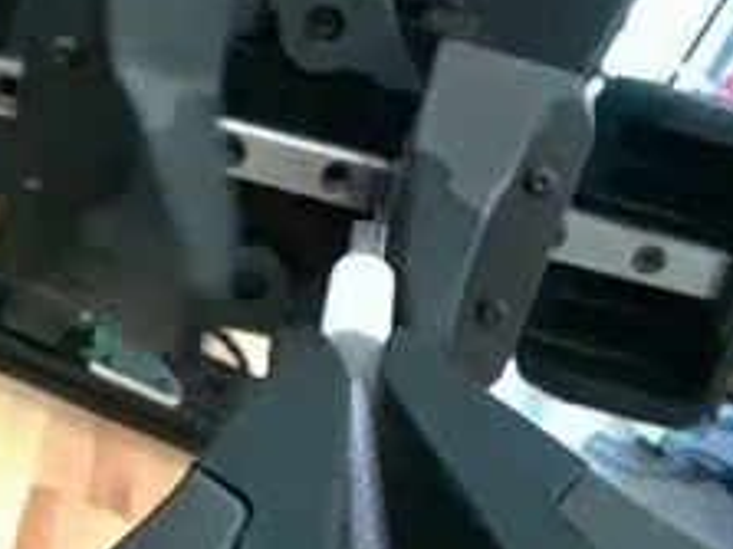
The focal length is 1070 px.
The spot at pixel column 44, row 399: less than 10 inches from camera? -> No
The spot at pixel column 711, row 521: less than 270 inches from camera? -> Yes
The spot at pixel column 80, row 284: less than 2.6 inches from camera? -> No
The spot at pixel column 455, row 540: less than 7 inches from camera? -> Yes
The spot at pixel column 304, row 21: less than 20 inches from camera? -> Yes
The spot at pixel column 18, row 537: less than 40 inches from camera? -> Yes
